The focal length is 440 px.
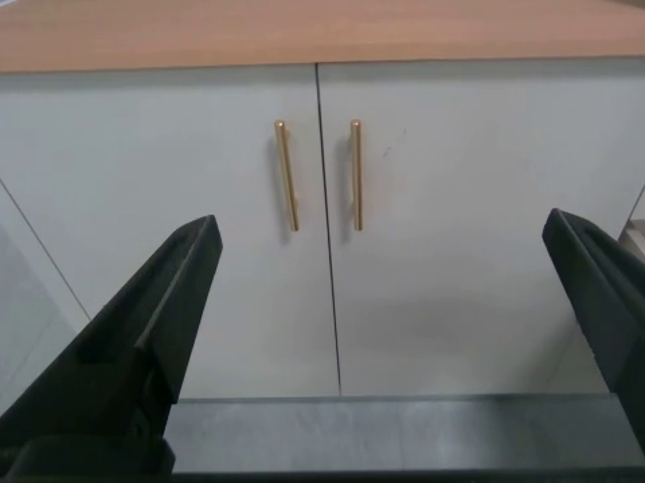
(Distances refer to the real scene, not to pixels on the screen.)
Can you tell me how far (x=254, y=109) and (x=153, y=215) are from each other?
0.674ft

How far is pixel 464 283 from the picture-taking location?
626mm

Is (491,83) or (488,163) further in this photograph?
(488,163)

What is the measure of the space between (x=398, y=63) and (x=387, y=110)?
1.96 inches

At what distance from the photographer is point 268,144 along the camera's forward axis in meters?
0.495

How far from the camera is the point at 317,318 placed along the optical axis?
0.686 meters

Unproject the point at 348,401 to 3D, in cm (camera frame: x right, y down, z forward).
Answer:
(5.6, 34.4, 92.7)

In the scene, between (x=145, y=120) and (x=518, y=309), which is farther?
(x=518, y=309)

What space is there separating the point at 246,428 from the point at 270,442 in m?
0.060

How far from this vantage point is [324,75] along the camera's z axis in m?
0.439

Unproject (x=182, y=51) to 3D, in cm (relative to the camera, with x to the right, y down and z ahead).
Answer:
(-13.4, -18.2, 42.7)

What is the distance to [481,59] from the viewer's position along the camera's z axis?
410 millimetres

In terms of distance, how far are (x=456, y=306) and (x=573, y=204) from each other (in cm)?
22.4

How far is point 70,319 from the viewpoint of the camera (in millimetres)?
717

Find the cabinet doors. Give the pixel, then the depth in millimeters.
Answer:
(327, 242), 585 millimeters

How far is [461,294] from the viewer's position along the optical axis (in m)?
0.641

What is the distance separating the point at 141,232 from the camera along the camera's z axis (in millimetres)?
592

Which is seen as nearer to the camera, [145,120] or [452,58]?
[452,58]
